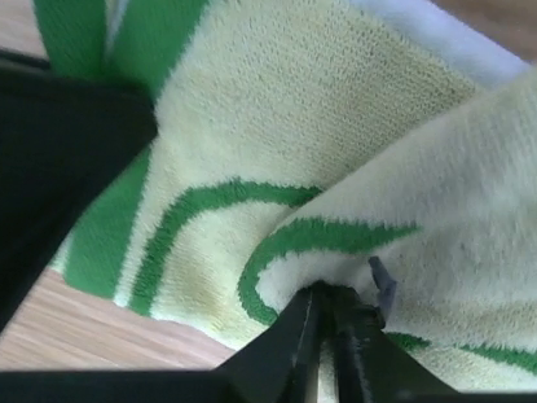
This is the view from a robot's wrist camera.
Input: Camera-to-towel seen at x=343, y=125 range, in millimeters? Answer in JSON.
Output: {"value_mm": 127}
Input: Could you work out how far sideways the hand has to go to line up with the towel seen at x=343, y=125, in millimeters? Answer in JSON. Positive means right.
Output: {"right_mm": 5}
